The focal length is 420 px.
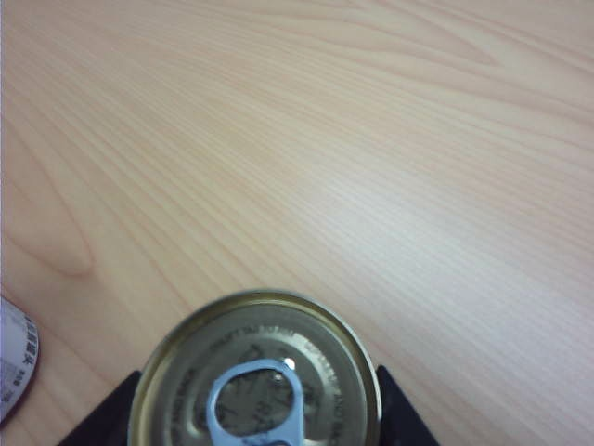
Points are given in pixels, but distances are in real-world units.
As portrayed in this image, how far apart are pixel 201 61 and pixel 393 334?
18.6cm

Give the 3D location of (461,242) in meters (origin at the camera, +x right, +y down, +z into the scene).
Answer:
(0.061, 0.008, 0.161)

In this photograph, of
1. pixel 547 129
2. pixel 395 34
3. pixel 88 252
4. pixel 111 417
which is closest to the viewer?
pixel 111 417

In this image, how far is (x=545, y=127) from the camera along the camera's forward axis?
195 millimetres

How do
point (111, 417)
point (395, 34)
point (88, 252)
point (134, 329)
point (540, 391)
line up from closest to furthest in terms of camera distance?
point (111, 417) < point (540, 391) < point (134, 329) < point (88, 252) < point (395, 34)

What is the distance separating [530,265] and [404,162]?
66 mm

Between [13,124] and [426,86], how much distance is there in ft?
0.705

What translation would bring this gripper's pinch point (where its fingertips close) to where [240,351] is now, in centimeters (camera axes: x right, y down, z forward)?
(-0.6, -0.6, 0.5)

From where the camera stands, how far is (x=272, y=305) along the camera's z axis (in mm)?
107

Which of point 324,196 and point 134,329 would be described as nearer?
point 134,329

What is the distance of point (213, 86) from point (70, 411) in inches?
6.48

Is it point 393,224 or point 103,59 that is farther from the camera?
point 103,59

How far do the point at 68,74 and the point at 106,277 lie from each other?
0.480 ft

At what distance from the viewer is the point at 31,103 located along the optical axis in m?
0.230

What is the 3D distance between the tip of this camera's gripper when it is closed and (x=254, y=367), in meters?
0.005

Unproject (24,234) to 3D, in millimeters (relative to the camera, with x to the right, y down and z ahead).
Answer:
(-116, 5, 177)

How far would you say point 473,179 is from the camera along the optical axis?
0.587 feet

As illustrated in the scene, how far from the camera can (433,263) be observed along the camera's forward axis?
15.7 centimetres

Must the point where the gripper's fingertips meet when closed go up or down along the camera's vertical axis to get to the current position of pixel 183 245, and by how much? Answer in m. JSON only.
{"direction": "up", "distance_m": 0.028}

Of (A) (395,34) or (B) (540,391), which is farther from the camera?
(A) (395,34)

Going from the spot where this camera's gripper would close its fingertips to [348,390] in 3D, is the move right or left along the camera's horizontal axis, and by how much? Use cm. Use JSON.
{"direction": "right", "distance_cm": 1.9}

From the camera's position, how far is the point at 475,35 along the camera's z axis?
0.241 m

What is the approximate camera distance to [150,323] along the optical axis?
5.88 inches

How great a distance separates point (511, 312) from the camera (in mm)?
144

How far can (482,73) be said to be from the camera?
22.1 centimetres

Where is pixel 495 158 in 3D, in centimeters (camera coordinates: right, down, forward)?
(8.4, -2.8, 18.5)

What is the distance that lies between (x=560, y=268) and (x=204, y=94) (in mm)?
183
